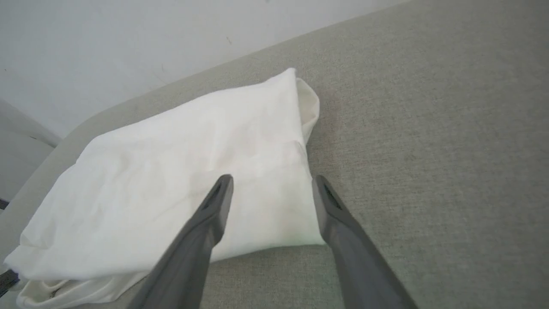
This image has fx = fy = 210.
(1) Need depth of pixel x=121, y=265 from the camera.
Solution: Estimated at 15.3 centimeters.
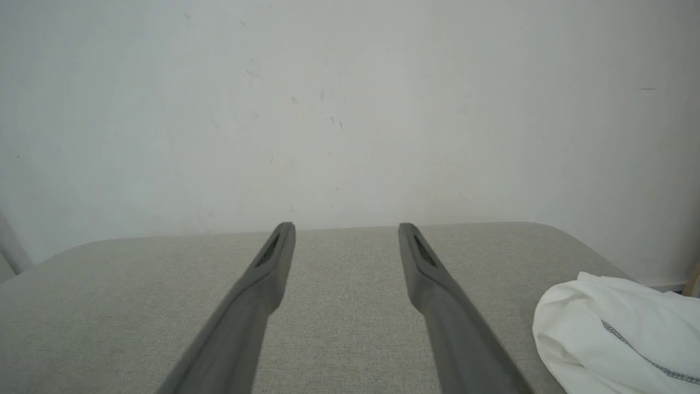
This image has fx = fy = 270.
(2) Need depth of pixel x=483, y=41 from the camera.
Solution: Estimated at 51.3 centimeters.
